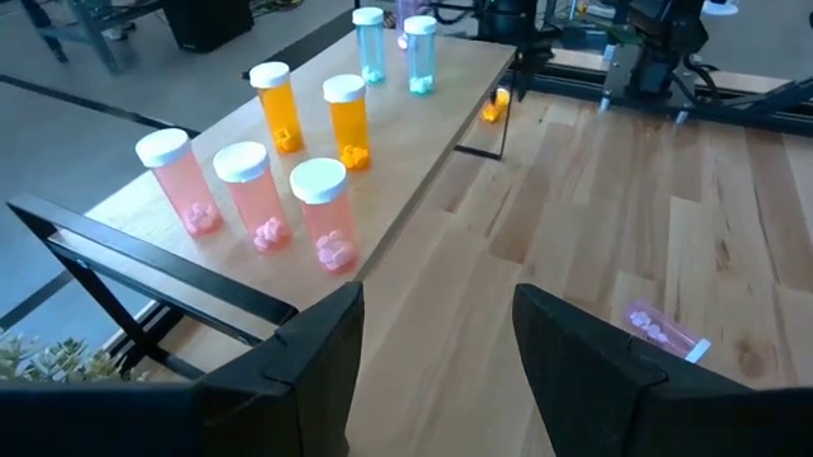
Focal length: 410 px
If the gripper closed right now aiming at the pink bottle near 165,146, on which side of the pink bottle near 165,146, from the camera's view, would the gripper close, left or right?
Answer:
right
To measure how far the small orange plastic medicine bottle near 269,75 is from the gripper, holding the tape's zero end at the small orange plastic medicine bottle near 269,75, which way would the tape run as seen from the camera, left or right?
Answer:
right
